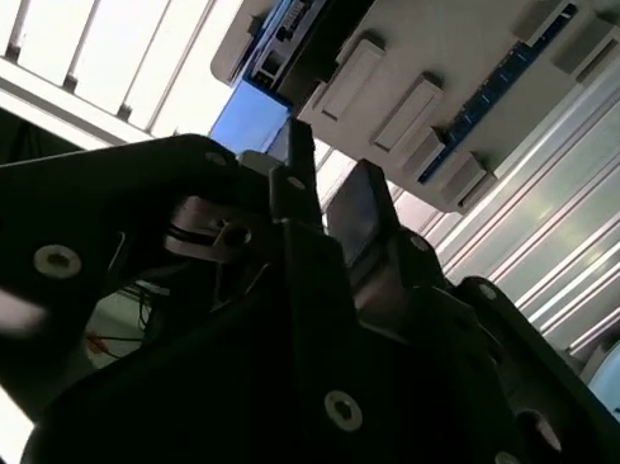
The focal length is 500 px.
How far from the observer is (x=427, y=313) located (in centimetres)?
9.5

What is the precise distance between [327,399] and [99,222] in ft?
0.149

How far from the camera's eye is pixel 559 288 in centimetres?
43.2

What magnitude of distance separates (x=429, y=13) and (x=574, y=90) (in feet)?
0.381

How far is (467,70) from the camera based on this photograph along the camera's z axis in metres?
0.316

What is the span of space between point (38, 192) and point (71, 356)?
0.089 ft

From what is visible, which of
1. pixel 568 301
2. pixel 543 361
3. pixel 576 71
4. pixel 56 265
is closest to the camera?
pixel 56 265

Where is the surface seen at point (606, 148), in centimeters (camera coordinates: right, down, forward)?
(20.9, -5.9, 35.7)

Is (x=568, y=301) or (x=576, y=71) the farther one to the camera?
(x=568, y=301)

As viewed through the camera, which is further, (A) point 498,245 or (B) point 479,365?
(A) point 498,245

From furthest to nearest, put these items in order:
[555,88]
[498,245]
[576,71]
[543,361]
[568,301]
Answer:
[568,301]
[498,245]
[555,88]
[576,71]
[543,361]

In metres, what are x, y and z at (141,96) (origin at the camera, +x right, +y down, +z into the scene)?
(-0.115, -0.092, 0.334)

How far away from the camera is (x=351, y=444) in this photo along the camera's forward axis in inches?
2.51

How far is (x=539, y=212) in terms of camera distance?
0.387 metres

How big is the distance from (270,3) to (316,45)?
15.0 cm

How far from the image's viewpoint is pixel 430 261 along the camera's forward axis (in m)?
0.121

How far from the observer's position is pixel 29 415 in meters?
0.063

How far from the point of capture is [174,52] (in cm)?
31.6

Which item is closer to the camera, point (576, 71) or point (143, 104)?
point (576, 71)

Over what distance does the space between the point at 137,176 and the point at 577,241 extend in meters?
0.394

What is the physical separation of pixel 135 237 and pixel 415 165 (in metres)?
0.265

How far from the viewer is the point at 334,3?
15.9cm

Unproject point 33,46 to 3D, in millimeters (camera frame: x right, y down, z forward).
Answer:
(-181, -121, 312)
